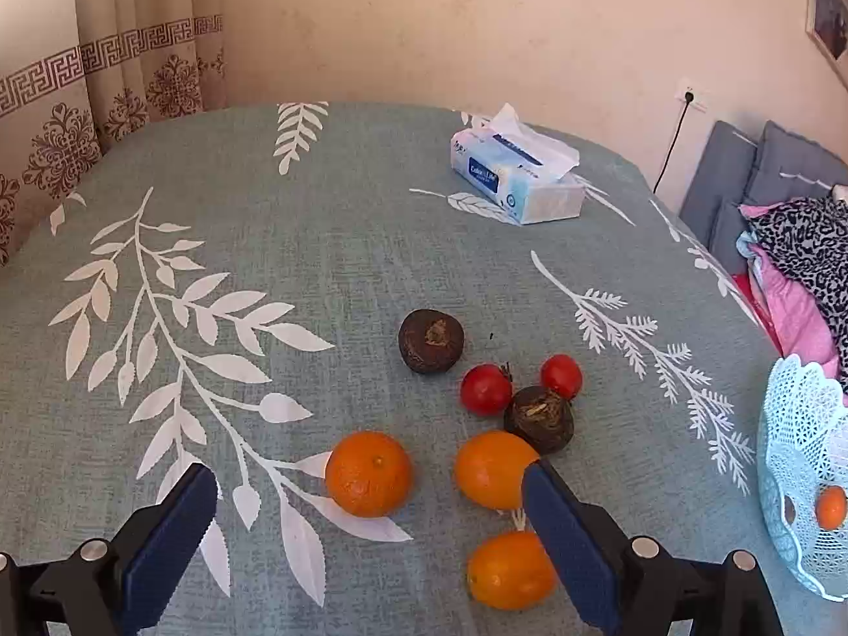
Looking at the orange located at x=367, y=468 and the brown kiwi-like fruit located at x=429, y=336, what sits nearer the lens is the orange.
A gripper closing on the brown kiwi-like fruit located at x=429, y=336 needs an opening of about 38 mm.
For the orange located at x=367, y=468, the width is 37 mm.
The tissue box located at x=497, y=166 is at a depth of 333 mm.
